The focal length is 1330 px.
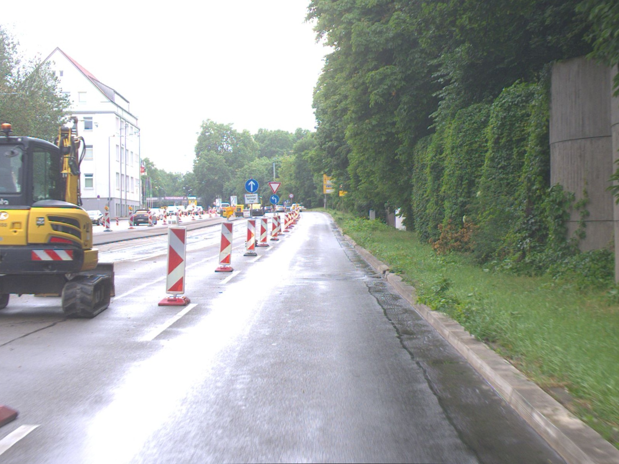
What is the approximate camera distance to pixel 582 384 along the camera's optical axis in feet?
32.9

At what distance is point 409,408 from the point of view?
1041cm

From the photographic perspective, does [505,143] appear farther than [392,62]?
No

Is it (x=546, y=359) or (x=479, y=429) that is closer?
(x=479, y=429)

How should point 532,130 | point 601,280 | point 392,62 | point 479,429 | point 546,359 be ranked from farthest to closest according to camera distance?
point 392,62
point 532,130
point 601,280
point 546,359
point 479,429

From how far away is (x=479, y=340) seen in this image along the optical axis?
14323 mm

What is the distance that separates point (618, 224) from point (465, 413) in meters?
14.4

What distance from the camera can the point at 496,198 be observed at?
3031 cm

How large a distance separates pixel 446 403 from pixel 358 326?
6727mm

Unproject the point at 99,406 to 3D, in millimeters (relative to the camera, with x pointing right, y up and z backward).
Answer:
(-1620, -1334, -10241)

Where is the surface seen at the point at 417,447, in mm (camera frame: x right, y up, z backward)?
(705, -1398, -8635)

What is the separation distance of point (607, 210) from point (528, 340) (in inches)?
448

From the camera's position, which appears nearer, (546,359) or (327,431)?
(327,431)

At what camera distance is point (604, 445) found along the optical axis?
7944 mm

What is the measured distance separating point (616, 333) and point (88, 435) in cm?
617

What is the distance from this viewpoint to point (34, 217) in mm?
18262

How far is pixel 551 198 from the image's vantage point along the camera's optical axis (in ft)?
87.7

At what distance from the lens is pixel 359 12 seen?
169ft

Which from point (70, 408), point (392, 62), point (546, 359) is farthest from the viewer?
point (392, 62)

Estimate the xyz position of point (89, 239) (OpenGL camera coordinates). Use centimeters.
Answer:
(-308, -11, -1864)

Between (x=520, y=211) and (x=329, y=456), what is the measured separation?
20.1 metres

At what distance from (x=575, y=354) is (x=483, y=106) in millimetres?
26569

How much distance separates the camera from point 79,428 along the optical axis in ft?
30.0
